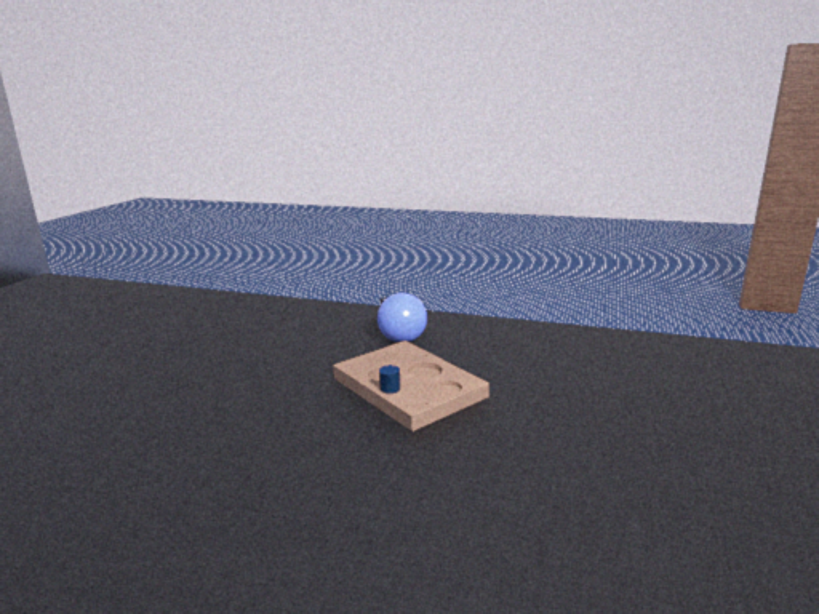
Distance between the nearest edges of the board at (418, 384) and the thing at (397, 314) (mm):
10
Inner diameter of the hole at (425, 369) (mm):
40
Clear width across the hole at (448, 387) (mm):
31
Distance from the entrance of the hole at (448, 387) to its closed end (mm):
5
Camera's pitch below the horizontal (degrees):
21
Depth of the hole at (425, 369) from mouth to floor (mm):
7
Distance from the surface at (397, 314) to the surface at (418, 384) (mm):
138
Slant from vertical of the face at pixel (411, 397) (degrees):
90
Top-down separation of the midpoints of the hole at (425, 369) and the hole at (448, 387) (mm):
49
